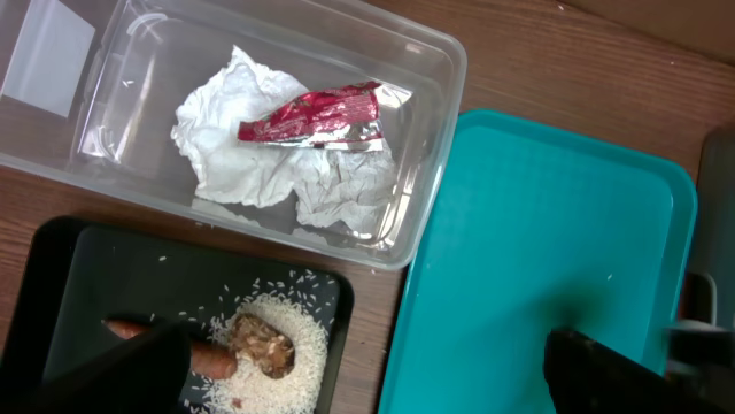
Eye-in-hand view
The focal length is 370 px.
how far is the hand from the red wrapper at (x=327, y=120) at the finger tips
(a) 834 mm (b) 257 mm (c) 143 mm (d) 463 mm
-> (b) 257 mm
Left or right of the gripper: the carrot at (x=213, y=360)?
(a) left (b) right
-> (a) left
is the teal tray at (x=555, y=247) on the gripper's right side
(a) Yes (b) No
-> (a) Yes
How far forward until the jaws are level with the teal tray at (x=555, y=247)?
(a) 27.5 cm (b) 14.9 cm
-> (a) 27.5 cm
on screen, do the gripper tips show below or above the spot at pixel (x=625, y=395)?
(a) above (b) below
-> (a) above
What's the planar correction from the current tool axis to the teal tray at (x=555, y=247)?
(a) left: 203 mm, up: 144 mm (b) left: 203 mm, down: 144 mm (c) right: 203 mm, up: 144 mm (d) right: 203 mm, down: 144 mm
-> (d) right: 203 mm, down: 144 mm
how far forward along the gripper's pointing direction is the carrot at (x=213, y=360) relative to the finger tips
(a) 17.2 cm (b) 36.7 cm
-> (a) 17.2 cm
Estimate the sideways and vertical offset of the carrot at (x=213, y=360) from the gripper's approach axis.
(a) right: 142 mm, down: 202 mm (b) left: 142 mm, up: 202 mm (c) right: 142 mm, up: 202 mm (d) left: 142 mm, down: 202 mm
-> (d) left: 142 mm, down: 202 mm
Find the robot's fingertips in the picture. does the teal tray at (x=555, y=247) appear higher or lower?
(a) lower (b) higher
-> (b) higher
